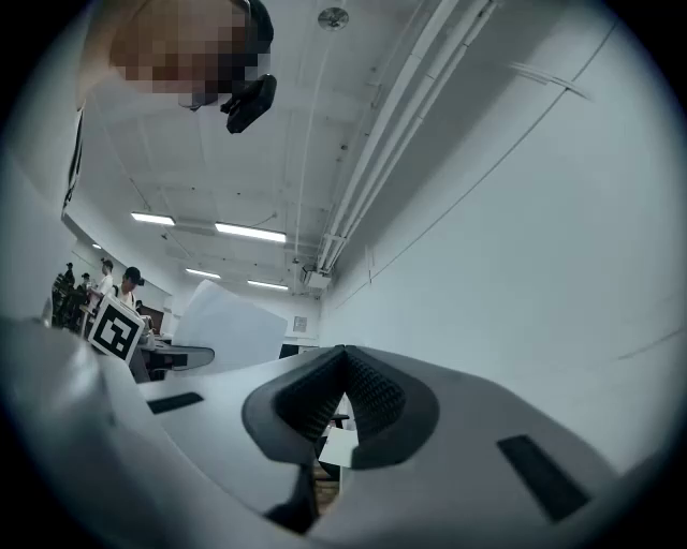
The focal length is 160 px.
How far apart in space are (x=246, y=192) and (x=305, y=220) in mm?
1346

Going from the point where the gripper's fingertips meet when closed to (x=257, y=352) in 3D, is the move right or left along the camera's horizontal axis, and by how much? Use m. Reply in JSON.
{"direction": "left", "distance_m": 0.165}

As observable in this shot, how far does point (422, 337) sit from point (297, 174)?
2893mm

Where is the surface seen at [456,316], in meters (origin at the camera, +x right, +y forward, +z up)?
(0.691, 0.875, -0.284)

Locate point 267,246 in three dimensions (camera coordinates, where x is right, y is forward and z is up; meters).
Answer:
(-2.141, 4.229, 0.696)

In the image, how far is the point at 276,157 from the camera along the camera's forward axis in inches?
85.77

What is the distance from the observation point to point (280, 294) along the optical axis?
6.63 m

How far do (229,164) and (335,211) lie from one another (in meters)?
2.11

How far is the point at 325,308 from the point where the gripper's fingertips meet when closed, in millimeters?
5643

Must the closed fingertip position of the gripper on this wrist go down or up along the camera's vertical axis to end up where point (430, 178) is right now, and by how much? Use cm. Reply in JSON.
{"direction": "up", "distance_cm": 87.8}

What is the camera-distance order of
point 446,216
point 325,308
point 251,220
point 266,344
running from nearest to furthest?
point 266,344, point 446,216, point 251,220, point 325,308

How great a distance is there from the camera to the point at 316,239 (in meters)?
3.99

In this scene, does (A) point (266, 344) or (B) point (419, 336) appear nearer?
(A) point (266, 344)

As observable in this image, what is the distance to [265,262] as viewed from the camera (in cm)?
500.9

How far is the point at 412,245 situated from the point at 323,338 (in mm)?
4750

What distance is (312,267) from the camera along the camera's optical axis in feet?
13.63

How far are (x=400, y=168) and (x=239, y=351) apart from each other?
226.3 centimetres

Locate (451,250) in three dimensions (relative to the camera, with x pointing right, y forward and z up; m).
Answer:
(0.722, 0.989, 0.142)

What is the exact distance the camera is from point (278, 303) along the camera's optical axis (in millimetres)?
6481

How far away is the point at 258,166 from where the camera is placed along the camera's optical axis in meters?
2.30

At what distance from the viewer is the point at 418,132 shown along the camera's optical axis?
4.701 feet

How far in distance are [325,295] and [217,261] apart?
167.40 inches

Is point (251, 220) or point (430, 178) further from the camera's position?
point (251, 220)

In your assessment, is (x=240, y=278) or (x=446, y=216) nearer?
(x=446, y=216)

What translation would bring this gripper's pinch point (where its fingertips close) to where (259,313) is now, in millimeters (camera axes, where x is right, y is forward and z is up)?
(-166, 194, -33)

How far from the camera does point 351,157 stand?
1960 millimetres

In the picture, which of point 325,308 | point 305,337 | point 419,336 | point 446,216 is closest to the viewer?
point 446,216
